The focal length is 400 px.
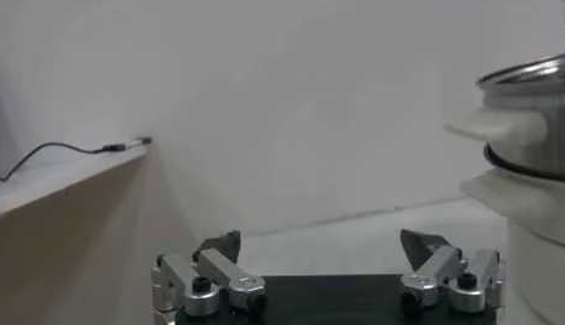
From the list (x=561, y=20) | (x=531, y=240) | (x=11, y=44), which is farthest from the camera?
(x=11, y=44)

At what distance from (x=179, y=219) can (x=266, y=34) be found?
14.59 inches

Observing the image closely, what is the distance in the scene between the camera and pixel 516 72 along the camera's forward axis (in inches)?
16.51

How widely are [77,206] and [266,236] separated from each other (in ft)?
1.21

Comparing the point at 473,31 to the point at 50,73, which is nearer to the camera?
the point at 473,31

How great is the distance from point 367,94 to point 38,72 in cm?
58.8

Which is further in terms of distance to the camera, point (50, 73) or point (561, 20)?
point (50, 73)

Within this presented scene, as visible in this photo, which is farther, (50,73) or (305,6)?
(50,73)

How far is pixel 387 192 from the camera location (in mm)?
694

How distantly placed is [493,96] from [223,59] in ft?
1.53

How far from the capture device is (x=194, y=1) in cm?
66.3

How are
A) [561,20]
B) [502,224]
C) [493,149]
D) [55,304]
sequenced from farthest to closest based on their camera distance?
1. [55,304]
2. [561,20]
3. [502,224]
4. [493,149]

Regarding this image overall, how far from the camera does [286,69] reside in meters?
0.67

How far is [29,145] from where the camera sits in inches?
30.11

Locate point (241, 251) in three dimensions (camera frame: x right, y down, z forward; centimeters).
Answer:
(-6.7, 14.8, 68.3)

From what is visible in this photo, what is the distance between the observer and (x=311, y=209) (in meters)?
0.72

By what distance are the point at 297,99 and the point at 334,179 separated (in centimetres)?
15.4

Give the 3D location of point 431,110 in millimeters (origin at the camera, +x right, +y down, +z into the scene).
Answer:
(249, -87, 652)

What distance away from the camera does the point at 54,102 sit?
738mm

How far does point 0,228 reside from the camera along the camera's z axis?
31.95 inches

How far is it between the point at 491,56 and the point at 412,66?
126 mm

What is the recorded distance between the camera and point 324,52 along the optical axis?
0.65m

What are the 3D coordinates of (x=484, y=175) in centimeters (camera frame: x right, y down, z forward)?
(18.6, 1.2, 36.0)
